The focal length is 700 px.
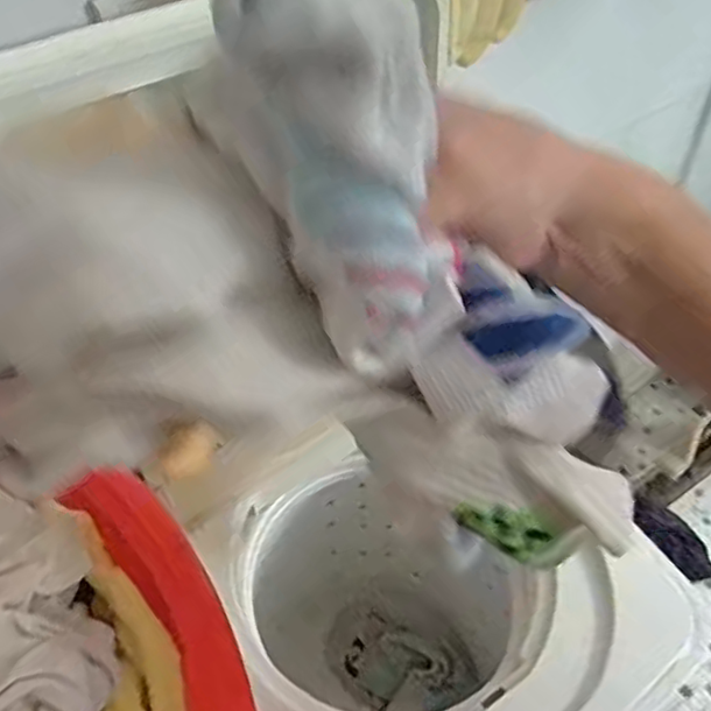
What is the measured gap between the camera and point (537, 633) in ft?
1.852

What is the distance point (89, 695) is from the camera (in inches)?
12.42

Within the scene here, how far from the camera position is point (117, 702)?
357 millimetres

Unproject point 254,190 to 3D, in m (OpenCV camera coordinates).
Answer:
(-0.031, -0.050, 0.207)

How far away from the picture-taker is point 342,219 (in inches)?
7.46

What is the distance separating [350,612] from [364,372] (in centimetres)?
81.4

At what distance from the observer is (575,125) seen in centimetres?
125.7

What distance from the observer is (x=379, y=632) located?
0.955 meters

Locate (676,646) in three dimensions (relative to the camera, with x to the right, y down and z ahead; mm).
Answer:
(582, 525, 1405)

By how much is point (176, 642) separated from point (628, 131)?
1.136 m

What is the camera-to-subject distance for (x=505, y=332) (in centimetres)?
21.9

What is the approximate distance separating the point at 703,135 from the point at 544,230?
1051 mm

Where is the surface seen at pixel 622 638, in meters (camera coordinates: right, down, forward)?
(0.494, 0.520, 1.424)

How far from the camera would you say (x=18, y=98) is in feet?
1.146

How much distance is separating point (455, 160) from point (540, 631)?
1.469 ft

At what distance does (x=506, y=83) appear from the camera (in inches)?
48.33
